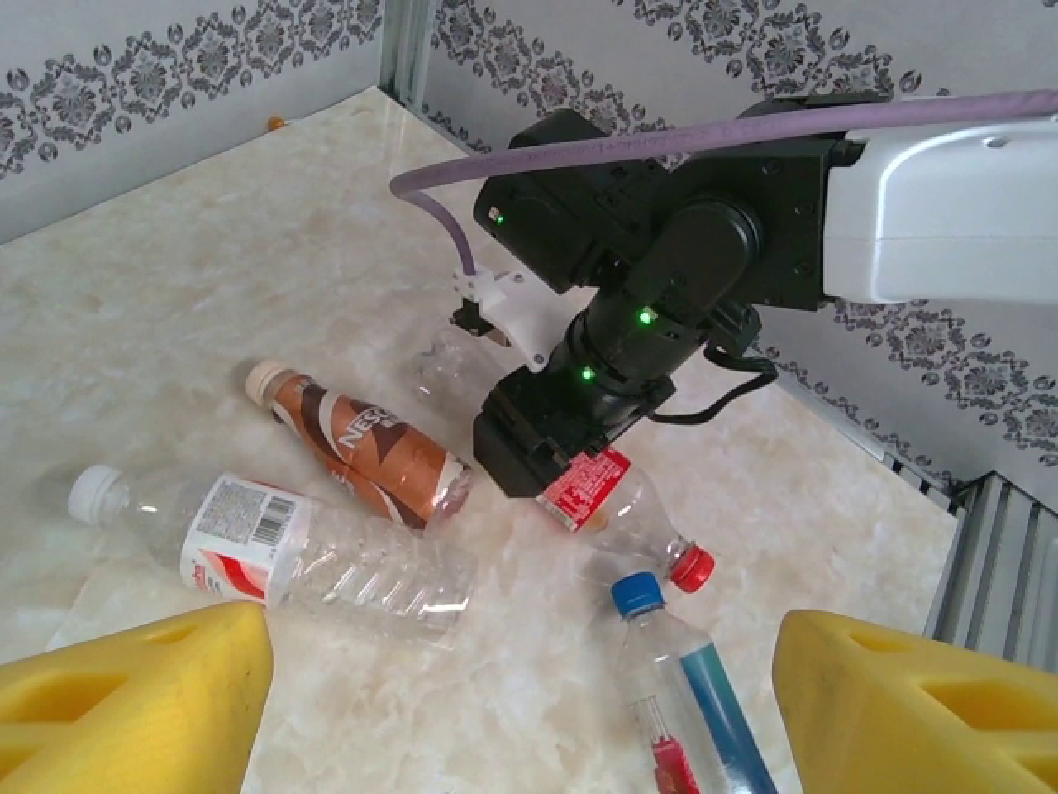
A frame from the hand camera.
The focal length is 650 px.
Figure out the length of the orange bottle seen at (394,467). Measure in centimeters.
Roughly 16.9 centimeters.

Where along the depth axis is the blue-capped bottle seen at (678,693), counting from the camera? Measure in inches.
Roughly 15.3 inches.

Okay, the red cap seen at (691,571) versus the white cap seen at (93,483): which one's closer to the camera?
The white cap.

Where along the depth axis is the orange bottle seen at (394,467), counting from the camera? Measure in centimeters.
Roughly 38.9 centimeters.

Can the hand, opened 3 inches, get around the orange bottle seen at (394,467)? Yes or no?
Yes.

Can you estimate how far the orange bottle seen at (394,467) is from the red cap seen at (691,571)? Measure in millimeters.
Roughly 202 millimeters.

